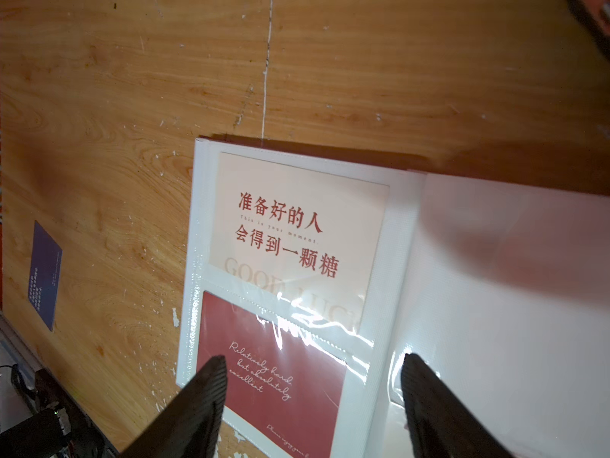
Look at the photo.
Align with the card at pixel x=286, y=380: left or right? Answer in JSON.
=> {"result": "left"}
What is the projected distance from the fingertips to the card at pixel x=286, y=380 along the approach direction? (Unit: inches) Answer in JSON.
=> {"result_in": 2.7}
